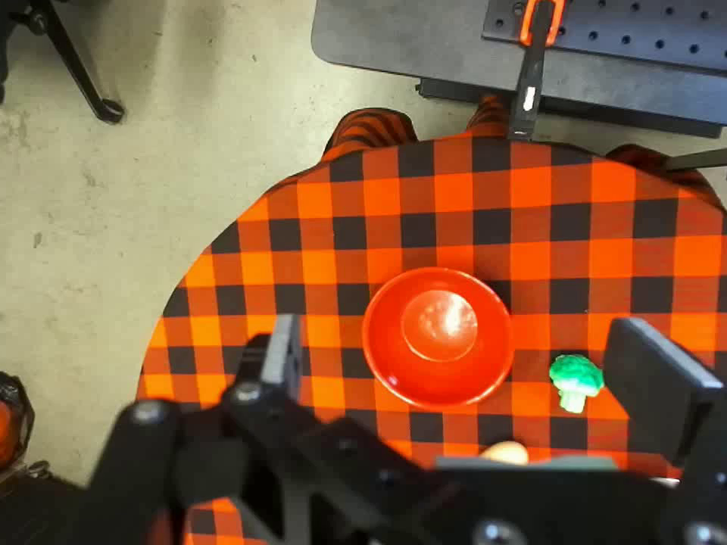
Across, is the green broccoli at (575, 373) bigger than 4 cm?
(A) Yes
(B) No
A
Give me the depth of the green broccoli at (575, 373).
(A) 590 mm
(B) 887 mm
A
